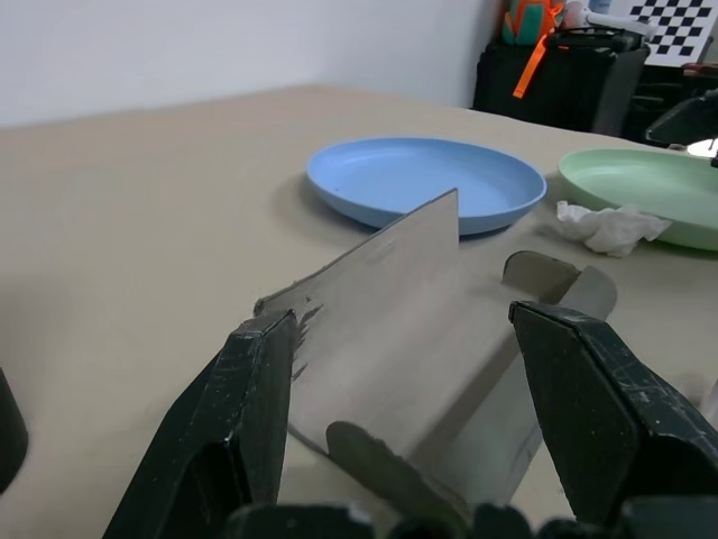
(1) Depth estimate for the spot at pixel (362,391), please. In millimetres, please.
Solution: 174
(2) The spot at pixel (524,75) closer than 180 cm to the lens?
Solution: Yes.
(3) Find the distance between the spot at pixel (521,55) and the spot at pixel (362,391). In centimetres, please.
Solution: 107.4
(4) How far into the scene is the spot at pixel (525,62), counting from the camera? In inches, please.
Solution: 39.9
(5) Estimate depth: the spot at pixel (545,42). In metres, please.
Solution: 0.962
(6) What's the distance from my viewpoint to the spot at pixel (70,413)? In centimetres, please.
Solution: 16.1
